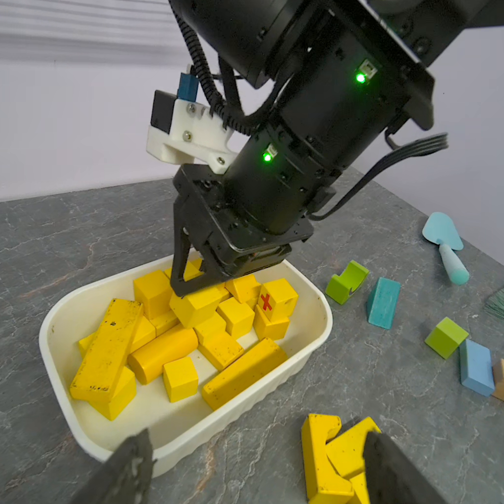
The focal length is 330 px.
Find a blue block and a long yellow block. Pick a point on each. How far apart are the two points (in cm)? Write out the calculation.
Blue block: pixel (384, 296), depth: about 42.3 cm
Long yellow block: pixel (263, 358), depth: about 33.5 cm
Gap across the image: about 16.6 cm
Depth gap = 42.3 - 33.5 = 8.8 cm
Straight-line distance = sqrt(gap across the image^2 + depth gap^2) = sqrt(16.6^2 + 8.8^2) = 18.8 cm
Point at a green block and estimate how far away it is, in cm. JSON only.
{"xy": [449, 335], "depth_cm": 38.9}
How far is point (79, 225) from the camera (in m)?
0.47
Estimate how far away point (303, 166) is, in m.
0.18
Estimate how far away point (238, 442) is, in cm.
29.0
